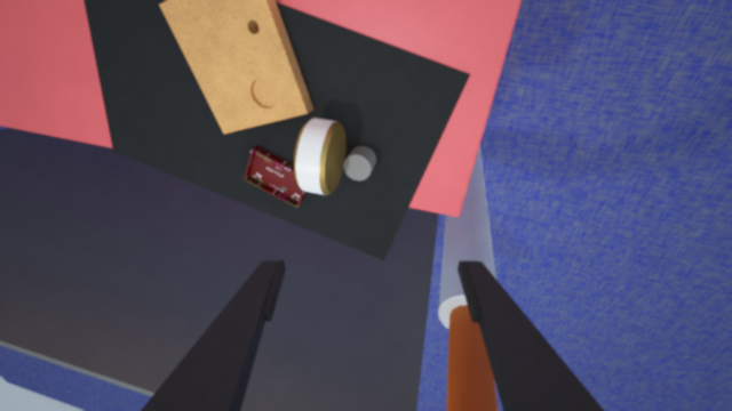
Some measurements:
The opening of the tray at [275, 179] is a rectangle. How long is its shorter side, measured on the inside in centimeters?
5.1 cm

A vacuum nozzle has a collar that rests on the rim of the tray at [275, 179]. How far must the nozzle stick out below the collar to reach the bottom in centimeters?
1.1 cm

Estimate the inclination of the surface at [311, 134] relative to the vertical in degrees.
32°

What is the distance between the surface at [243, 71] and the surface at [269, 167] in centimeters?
13.0 cm

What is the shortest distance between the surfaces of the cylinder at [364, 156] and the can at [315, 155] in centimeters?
0.5 cm

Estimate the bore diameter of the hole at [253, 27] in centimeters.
1.3 cm

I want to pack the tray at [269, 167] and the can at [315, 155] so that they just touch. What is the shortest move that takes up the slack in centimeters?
2.3 cm

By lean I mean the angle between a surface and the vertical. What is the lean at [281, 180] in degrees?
90°

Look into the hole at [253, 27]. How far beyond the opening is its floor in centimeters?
1.4 cm

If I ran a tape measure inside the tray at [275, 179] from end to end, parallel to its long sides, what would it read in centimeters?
8.2 cm

